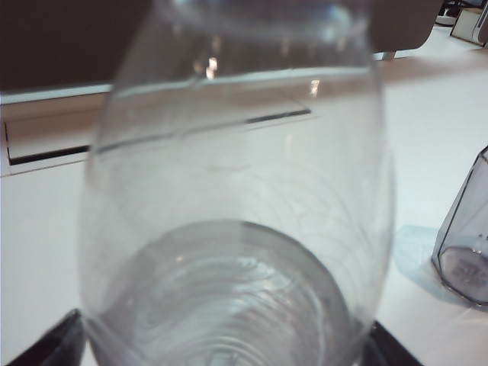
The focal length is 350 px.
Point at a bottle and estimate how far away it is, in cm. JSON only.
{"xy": [237, 191], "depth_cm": 30.1}
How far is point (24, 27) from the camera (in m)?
0.372
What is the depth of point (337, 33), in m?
0.599
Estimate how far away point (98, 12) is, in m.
0.401
